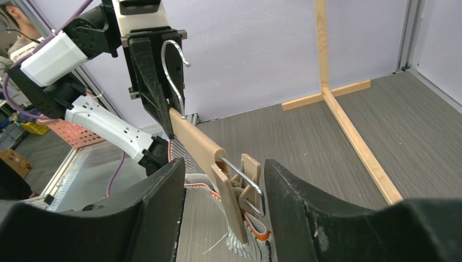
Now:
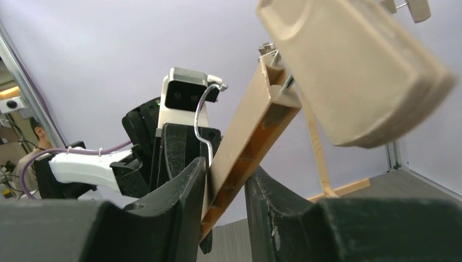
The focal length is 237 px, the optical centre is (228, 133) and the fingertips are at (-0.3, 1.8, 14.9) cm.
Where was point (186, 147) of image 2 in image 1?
[154, 59]
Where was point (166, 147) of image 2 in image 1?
[138, 63]
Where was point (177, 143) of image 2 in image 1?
[145, 58]
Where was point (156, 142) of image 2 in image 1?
[125, 51]
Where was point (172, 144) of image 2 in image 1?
[141, 59]
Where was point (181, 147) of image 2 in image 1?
[150, 60]
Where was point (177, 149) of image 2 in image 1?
[147, 63]
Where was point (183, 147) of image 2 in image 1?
[151, 60]
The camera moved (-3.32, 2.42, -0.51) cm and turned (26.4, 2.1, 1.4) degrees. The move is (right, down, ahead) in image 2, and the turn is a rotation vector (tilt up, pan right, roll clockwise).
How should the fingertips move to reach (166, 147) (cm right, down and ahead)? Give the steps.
Match in image 1: (138, 63)
Lens distortion: small
With the camera's turn undone = (138, 63) rotated by (-26.4, -2.1, -1.4) degrees = (130, 177)
Disparity in x = 130 - 166 = -36 px
Pixels from centre = 130 - 228 = -98 px
Depth = (focal length · move right - pixels from centre · move ahead) / disparity = (237 · (-3.32) - (-98) · (-0.51)) / (-36) = (-786.84 - 49.98) / (-36) = -836.82 / (-36) = 23.2 cm
Right of the camera = (x - centre x) · depth / focal length = (166 - 228) · 23.2 / 237 = -6.1 cm
Down from the camera = (y - centre y) · depth / focal length = (147 - 133) · 23.2 / 237 = 1.4 cm
Offset = (right, down, depth) - fingertips = (-6.1, 1.4, 23.2) - (-0.3, 1.8, 14.9) = (-5.8, -0.4, 8.3) cm
Between the fingers? no
